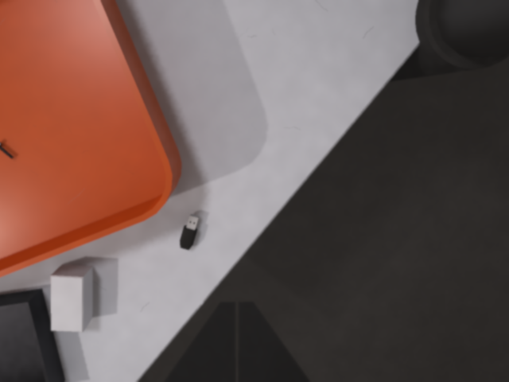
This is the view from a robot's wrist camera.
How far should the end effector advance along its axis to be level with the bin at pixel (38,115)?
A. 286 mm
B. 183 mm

A

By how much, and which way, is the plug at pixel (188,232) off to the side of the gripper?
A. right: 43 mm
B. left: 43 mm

B

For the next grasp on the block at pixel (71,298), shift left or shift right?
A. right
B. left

B

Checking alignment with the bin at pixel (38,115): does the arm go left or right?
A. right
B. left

B

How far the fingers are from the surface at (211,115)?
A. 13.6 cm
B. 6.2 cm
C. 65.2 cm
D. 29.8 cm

D

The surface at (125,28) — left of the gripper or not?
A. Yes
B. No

A

